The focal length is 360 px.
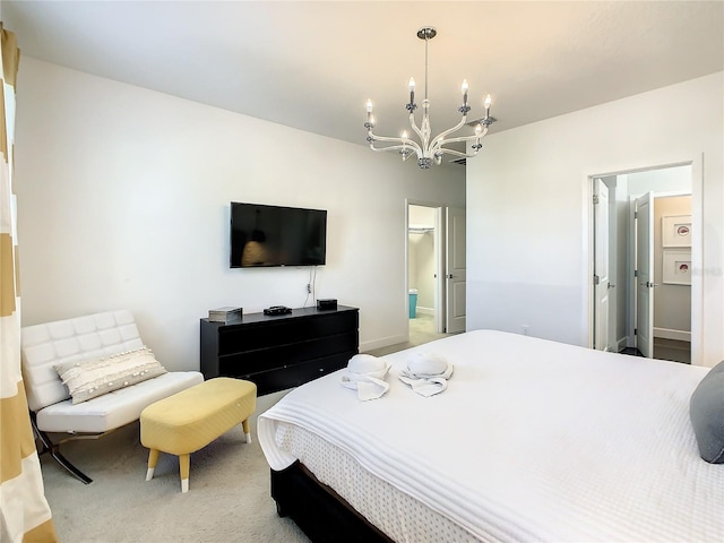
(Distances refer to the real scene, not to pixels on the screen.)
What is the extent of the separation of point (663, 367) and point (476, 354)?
0.99m

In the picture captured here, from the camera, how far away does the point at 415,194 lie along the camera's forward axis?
17.1 ft

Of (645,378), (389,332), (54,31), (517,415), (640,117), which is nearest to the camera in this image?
(517,415)

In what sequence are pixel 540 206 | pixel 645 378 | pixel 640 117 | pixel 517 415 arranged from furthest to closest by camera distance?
pixel 540 206
pixel 640 117
pixel 645 378
pixel 517 415

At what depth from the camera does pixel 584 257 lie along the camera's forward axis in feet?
11.4

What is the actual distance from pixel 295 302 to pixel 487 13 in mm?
3052

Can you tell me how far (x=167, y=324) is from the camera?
125 inches

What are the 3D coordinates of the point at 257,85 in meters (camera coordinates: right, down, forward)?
(-0.85, -1.51, 2.93)

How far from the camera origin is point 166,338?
3.17 m

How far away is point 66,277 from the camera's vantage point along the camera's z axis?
8.80 feet

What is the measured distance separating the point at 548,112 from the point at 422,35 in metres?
1.91

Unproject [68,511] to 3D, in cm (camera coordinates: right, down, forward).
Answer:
(-144, 118, 177)

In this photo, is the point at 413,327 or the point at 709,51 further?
the point at 413,327

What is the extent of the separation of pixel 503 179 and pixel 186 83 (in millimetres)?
3258

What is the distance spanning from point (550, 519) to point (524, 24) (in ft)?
8.15

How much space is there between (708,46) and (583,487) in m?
3.05

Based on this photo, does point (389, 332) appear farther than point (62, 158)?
Yes

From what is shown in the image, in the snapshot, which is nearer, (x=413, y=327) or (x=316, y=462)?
(x=316, y=462)

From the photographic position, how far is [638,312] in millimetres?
4520

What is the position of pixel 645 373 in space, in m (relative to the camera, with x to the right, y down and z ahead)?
(1.48, 0.54, 1.89)

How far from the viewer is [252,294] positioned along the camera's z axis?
3.71 meters

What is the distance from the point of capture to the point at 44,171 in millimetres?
2586

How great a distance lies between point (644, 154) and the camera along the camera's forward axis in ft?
10.2
